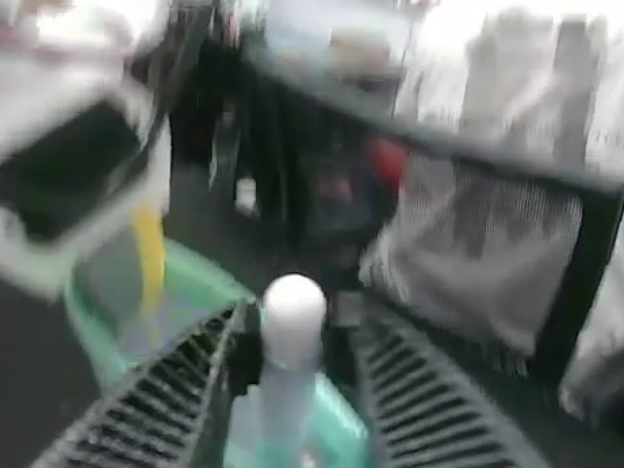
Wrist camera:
(1) Could you work out the distance between the spot at pixel <179, 195> and the spot at pixel <29, 452>, in mm?
Solution: 394
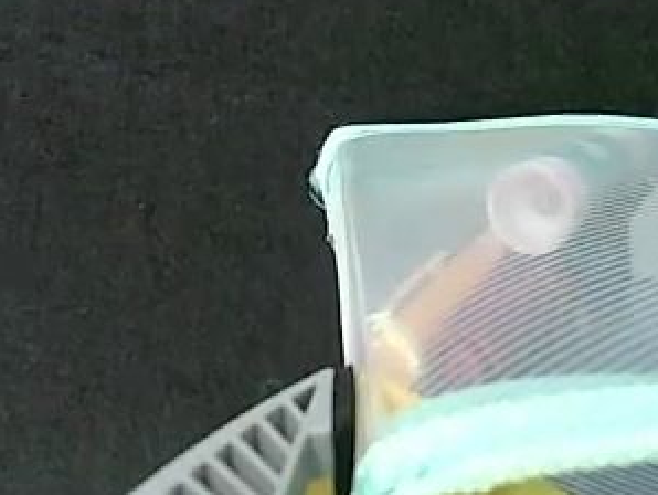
(2) Could you work out the distance between the spot at pixel <206, 96> and the spot at pixel <25, 65>, in mm?
Solution: 51
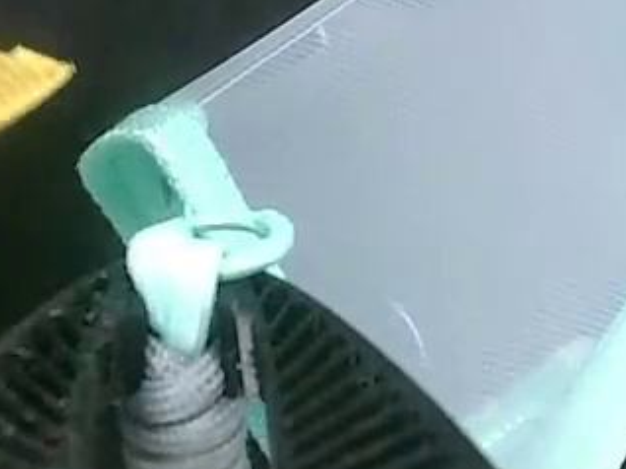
(3) Could you work out the distance between the spot at pixel <355, 38> and the spot at pixel <79, 134>, in mm?
Solution: 84
